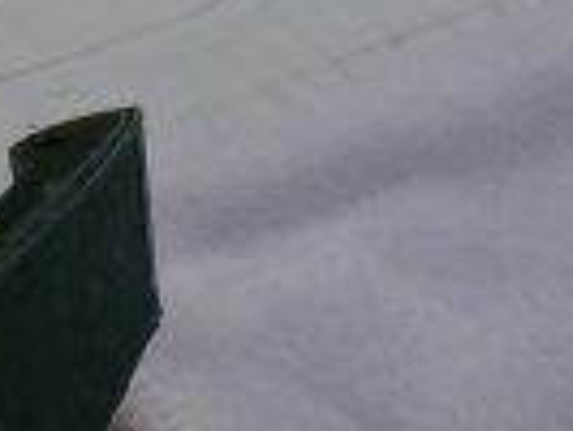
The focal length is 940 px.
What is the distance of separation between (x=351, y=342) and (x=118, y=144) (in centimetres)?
9.0

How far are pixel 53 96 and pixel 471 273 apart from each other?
0.102m

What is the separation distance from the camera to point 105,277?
91mm

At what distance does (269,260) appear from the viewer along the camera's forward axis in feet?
0.620

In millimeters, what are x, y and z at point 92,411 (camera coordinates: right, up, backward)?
(-17, -17, -88)

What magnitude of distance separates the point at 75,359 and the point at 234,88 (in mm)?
147

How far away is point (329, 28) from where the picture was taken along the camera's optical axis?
0.813 ft

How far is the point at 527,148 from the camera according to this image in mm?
220

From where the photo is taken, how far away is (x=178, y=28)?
0.241 m

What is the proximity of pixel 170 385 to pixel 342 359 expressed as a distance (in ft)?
0.101

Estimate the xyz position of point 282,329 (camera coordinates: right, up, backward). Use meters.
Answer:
(0.000, -0.021, -0.178)

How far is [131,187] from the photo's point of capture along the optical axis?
99 millimetres

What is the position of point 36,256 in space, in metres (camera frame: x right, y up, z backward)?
(-0.020, -0.003, -0.078)

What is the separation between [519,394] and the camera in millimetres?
171

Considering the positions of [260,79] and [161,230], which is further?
[260,79]

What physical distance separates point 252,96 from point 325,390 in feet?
0.270

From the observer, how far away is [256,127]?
8.55 inches

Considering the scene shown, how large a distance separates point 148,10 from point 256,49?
31 millimetres

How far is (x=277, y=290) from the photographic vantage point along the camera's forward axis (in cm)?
18.4
